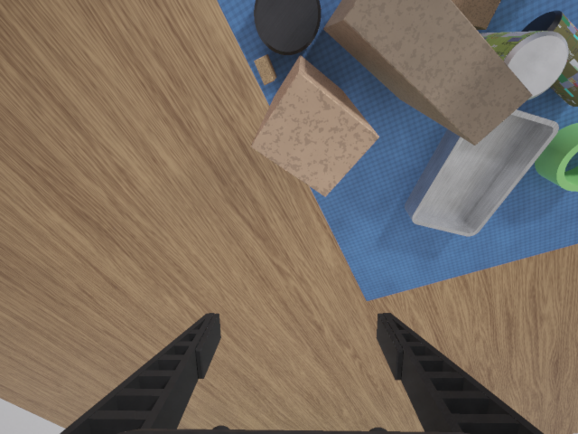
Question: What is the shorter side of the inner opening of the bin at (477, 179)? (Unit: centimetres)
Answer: 11.7

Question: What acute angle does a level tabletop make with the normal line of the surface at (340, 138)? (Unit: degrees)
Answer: 90

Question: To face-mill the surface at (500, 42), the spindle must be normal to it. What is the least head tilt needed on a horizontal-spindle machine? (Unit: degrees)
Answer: 0

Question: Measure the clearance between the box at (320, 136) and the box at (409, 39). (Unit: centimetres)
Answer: 4.2

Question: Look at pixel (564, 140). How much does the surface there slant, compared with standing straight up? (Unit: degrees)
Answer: 0

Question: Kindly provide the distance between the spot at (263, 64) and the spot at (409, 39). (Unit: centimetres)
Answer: 21.3

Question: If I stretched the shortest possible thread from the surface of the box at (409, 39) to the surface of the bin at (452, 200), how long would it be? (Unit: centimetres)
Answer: 8.1

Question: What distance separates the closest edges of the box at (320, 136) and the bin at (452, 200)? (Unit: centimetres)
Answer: 18.4

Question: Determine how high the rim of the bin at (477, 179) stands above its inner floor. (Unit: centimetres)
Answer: 3.6

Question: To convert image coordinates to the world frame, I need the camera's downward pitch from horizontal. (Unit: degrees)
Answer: 57

